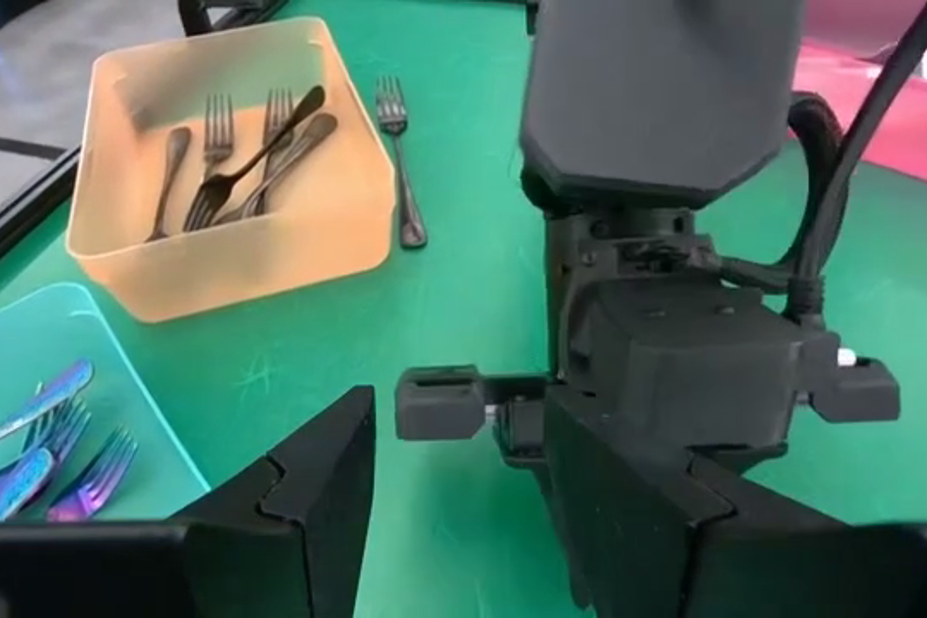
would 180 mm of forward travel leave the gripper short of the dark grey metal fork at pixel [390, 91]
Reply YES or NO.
YES

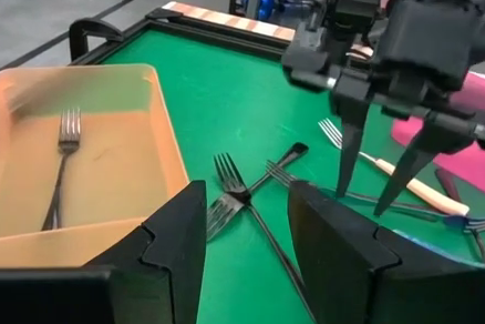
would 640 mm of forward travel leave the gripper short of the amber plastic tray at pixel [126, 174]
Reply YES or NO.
NO

